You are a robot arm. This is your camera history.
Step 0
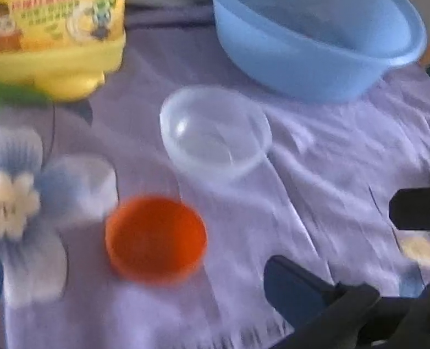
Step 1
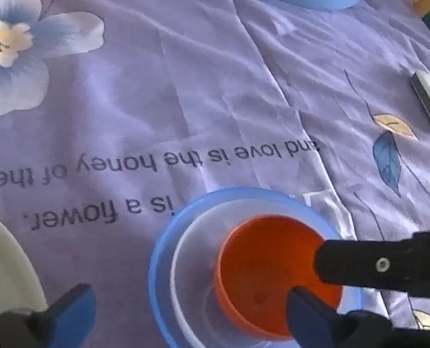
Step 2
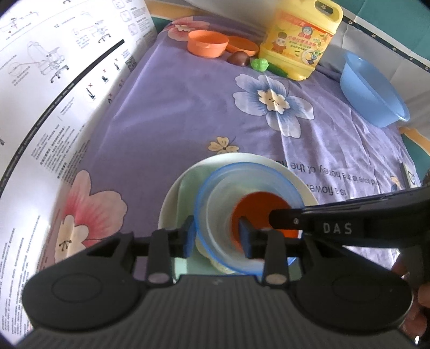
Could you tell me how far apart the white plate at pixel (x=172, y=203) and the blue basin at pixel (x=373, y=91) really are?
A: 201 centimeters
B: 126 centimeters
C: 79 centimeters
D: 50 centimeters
D
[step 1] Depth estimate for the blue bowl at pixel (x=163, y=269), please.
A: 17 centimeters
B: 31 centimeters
A
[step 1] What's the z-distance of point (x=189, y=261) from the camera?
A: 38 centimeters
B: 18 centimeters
B
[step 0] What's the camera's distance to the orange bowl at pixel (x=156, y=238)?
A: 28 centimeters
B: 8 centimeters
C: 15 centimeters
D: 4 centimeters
A
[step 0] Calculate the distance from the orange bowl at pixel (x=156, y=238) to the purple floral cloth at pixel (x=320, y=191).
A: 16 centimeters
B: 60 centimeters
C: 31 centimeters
A
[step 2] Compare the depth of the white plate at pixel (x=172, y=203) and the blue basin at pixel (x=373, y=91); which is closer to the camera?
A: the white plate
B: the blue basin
A
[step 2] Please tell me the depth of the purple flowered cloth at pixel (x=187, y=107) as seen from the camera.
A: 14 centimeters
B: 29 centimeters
B
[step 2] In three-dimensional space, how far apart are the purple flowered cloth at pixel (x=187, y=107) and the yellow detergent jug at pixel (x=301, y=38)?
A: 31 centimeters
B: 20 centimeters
A
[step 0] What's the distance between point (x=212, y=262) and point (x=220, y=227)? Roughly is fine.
3 centimeters
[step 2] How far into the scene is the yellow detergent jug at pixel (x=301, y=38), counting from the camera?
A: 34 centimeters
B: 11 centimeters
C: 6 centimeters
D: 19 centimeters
A
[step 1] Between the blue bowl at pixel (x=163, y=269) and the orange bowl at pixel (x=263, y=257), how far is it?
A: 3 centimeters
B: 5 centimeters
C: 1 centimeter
B
